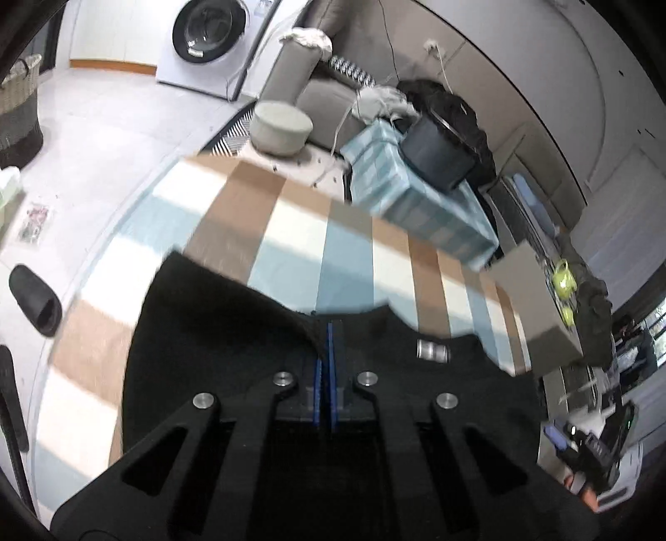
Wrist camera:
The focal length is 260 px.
**Question:** Pixel (326, 155) — depth?
**Answer:** 147.9 cm.

**Question:** Quick one: depth of pixel (386, 63)?
**Answer:** 160.2 cm.

**Question:** How far away from the viewer does pixel (319, 58) sit?
**Answer:** 111.6 cm.

**Question:** Say how far pixel (326, 155) is from pixel (422, 247).
**Answer:** 123.6 cm.

**Question:** Quick check: how far is pixel (319, 58) from pixel (216, 239)?
**Answer:** 142.1 cm.

